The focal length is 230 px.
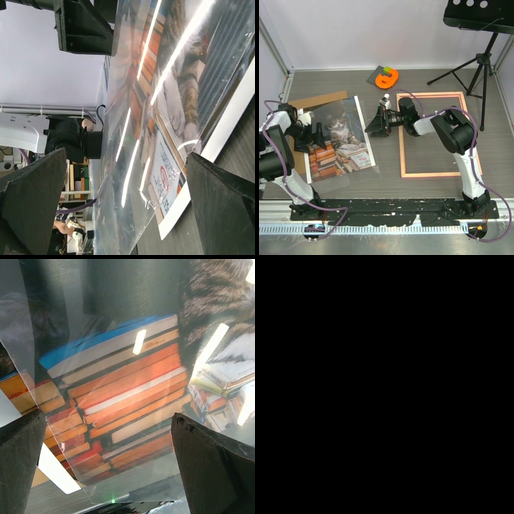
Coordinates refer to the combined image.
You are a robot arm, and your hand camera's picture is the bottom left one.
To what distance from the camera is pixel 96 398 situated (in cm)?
16.0

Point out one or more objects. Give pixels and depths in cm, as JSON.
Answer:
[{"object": "book stacks", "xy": [119, 392], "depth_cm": 16.5}]

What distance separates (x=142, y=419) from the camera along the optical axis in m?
0.200

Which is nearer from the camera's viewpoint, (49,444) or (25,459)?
(25,459)

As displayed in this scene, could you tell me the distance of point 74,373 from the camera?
0.137m

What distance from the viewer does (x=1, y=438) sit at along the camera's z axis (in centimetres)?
9.0

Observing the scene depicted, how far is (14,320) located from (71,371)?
0.043m

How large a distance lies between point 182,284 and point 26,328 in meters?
0.085

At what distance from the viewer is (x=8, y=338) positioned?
4.19 inches

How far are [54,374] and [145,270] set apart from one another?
0.241ft

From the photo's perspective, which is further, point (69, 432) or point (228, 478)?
point (69, 432)

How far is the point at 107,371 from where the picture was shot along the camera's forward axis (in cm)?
14.7

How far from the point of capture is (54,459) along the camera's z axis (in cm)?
18.9

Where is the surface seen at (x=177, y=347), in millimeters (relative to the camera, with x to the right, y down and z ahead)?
(33, -26, 158)

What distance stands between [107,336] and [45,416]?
69 millimetres

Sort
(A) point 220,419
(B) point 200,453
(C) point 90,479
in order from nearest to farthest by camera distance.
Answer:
(B) point 200,453 < (C) point 90,479 < (A) point 220,419

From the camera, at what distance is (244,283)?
14.4 cm

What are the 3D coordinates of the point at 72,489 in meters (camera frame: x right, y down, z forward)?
(-0.058, 0.110, 0.240)
